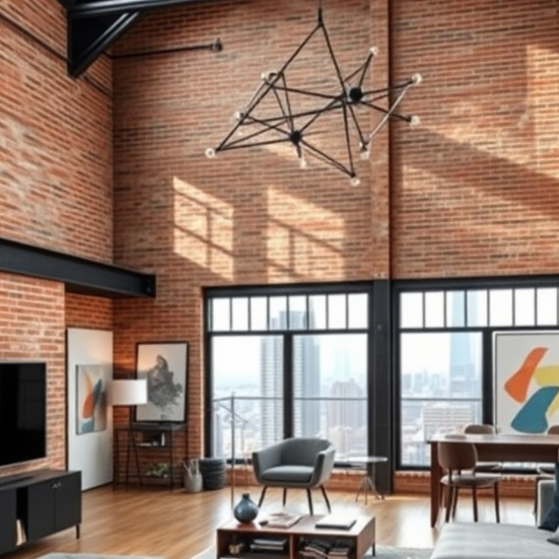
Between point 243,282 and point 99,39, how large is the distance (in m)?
3.31

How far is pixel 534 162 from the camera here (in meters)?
8.49

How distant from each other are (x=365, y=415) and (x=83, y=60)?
5.36 metres

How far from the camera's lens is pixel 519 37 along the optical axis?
8.63m

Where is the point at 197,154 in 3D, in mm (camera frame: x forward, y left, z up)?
(9715, 1029, 1571)

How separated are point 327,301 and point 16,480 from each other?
14.0 ft

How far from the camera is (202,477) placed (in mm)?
9066

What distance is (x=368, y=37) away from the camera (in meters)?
9.11

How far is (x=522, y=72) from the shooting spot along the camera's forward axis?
28.2 feet

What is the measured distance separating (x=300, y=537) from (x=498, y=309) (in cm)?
421

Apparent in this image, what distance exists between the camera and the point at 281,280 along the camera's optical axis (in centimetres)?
925

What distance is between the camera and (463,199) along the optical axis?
28.5 feet

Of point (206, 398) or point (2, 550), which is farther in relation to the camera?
point (206, 398)

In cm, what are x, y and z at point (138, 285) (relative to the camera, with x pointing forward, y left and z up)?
(943, 174, -9)

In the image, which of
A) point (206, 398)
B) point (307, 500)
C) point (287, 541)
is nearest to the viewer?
point (287, 541)

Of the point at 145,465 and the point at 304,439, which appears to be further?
the point at 145,465

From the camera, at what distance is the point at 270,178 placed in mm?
9373

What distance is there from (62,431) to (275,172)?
395 centimetres

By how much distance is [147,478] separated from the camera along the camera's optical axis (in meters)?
9.51

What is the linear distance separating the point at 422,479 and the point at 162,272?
4.16 meters

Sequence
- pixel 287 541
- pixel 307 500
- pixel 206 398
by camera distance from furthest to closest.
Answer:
pixel 206 398 > pixel 307 500 > pixel 287 541

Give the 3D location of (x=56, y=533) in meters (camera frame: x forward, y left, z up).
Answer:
(6.63, 1.97, -2.25)

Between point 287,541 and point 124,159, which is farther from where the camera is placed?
point 124,159
